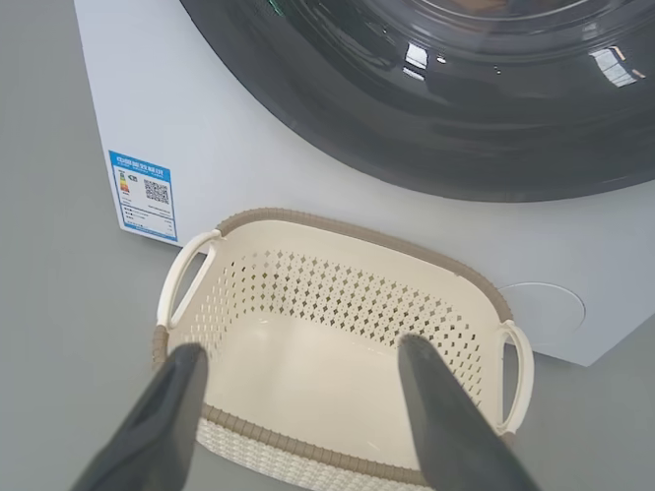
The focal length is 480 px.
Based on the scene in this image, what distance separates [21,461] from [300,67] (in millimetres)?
387

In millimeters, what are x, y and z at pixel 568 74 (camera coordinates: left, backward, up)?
(-156, -315, 111)

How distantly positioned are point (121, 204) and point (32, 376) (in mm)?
195

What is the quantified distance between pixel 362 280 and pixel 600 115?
0.822 ft

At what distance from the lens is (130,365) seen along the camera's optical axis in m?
0.46

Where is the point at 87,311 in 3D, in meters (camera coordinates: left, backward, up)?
(0.249, -0.490, -0.069)

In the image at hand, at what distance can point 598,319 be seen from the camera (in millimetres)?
476

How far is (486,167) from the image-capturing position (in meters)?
0.34

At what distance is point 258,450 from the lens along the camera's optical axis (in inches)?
12.73

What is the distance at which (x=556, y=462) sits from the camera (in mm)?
467

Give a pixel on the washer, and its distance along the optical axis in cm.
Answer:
[237,148], 42.7 cm

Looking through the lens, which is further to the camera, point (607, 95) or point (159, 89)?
point (159, 89)

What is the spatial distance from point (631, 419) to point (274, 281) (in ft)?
1.36

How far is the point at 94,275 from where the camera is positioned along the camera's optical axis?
523mm

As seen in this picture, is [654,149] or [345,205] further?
[345,205]

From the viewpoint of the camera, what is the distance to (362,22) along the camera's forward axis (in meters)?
0.33

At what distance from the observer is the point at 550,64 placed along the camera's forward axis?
0.32m

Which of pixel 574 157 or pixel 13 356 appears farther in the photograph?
pixel 13 356

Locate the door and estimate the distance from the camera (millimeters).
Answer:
(573,137), 320 millimeters
